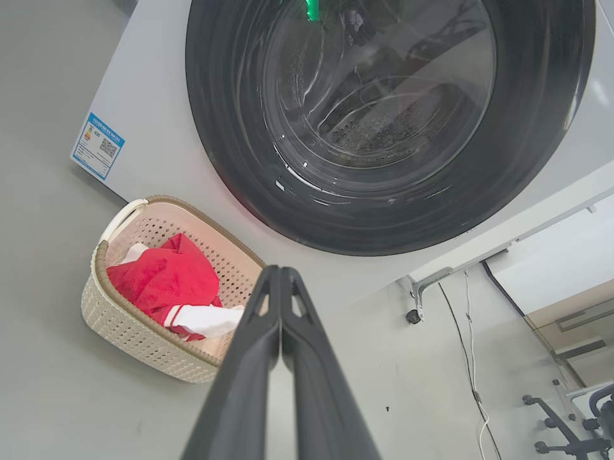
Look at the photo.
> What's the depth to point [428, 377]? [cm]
110 centimeters
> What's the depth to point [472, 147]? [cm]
41 centimeters
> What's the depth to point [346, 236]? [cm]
47 centimeters
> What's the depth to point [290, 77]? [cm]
42 centimeters
